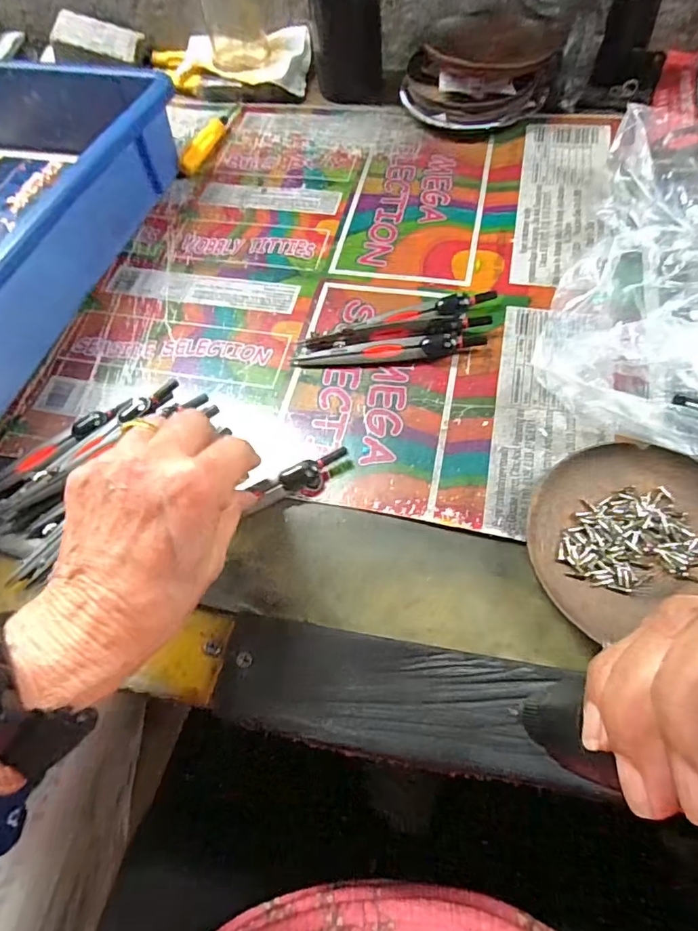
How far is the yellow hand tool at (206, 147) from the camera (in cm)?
48.6
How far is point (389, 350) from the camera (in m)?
0.340
